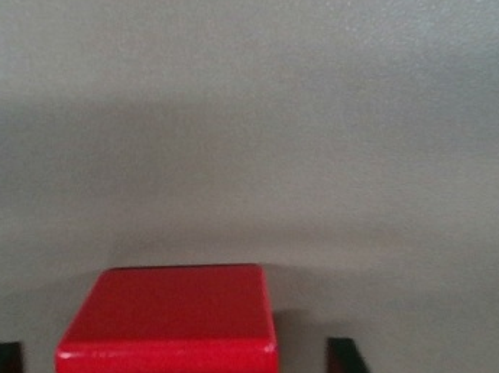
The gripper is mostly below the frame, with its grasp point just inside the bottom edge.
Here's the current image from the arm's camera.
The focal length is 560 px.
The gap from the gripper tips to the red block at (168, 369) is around 4.5 cm.
